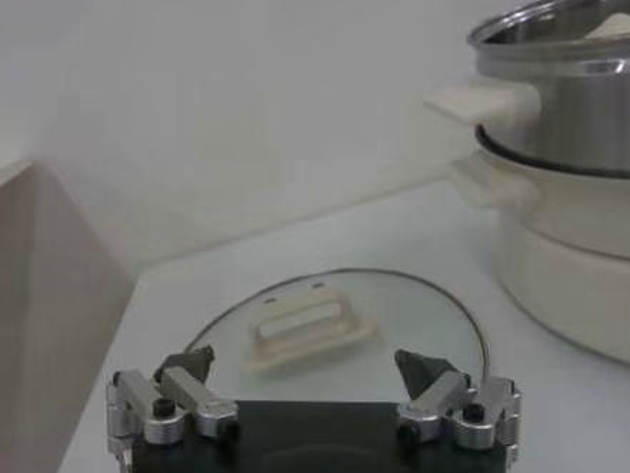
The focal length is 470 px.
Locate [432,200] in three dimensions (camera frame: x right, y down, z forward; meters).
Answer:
(0.151, -0.046, 0.621)

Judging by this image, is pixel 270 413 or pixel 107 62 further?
pixel 107 62

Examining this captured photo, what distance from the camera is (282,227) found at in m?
0.669

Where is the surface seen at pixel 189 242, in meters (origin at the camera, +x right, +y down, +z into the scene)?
(-0.184, 0.008, 0.675)

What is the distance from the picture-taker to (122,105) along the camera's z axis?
0.584m

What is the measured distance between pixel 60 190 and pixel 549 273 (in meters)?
0.592

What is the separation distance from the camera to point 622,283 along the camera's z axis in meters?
0.298

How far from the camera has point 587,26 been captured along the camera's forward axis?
41.5 cm

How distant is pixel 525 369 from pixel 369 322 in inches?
4.71

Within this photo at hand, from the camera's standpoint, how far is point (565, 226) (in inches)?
12.30

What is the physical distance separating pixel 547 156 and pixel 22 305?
0.725m

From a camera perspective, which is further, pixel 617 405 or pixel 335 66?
pixel 335 66

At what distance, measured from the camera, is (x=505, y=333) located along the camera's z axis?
0.387 metres

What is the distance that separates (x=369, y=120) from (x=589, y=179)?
38.3 centimetres

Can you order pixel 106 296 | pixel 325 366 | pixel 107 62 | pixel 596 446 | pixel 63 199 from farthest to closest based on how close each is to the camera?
1. pixel 106 296
2. pixel 63 199
3. pixel 107 62
4. pixel 325 366
5. pixel 596 446

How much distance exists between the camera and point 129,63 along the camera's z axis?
0.564 meters

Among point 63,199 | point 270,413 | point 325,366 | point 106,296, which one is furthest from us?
point 106,296

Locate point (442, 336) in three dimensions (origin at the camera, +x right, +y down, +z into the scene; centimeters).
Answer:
(10.7, 8.5, 40.3)

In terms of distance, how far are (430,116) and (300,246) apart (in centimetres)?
24.4

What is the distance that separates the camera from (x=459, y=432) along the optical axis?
0.147 metres

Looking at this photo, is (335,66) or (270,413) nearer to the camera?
(270,413)

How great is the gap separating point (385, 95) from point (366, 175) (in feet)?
0.358

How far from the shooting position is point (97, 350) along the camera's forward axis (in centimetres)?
73.8
